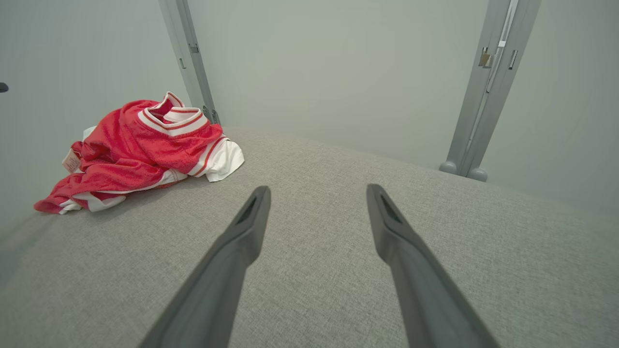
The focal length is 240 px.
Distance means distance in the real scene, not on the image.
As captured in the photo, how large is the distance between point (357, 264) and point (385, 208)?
13.4 centimetres

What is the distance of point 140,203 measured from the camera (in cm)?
30.9

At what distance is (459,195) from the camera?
28.9 cm

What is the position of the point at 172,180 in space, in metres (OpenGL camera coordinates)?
(-0.190, -0.010, -0.329)

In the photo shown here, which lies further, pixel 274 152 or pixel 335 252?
pixel 274 152

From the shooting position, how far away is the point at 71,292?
212 millimetres

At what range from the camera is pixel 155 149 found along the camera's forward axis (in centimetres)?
31.1

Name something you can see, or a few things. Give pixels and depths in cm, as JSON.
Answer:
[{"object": "garment", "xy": [140, 145], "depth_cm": 31.8}]

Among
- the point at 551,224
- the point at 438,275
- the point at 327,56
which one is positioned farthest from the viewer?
the point at 327,56

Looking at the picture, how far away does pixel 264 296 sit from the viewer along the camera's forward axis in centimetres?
19.2

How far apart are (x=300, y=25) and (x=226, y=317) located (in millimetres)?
755

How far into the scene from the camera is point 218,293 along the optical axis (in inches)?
2.49

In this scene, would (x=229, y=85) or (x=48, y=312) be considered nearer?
(x=48, y=312)

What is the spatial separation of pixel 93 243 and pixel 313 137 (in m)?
0.656

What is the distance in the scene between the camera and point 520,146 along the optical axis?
502 millimetres

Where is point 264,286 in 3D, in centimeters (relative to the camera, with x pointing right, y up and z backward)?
(-3.8, -9.5, -19.8)

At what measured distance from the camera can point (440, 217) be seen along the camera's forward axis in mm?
252

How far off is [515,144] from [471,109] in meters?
0.118
